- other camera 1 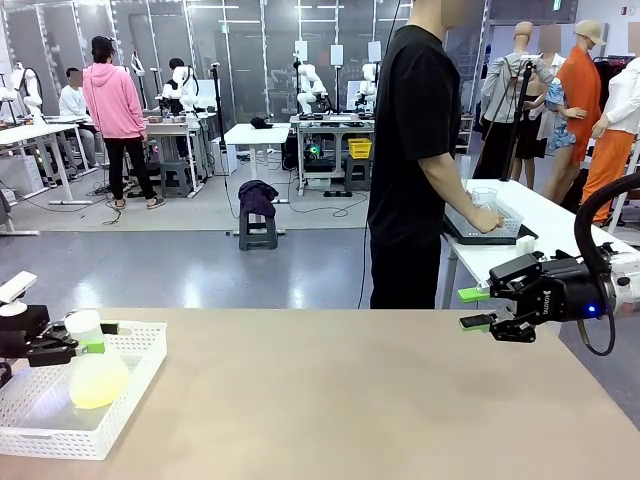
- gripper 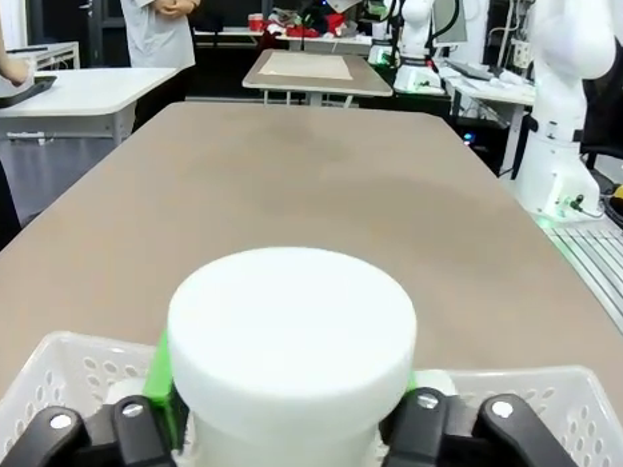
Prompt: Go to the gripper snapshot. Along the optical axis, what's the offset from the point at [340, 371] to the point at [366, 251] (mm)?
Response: Depth difference is 389 mm.

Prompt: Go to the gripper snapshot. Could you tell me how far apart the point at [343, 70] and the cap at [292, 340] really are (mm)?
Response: roughly 2304 mm

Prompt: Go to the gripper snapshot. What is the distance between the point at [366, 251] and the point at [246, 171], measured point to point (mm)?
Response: ~247 mm

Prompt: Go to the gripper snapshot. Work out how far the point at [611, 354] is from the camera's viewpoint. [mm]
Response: Roughly 342 mm from the viewpoint.

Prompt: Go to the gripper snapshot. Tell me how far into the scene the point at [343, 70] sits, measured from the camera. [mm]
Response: Estimated at 2242 mm.

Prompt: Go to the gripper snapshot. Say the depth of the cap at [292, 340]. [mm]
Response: Close to 91 mm.

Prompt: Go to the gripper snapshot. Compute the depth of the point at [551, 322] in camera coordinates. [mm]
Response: Close to 382 mm.

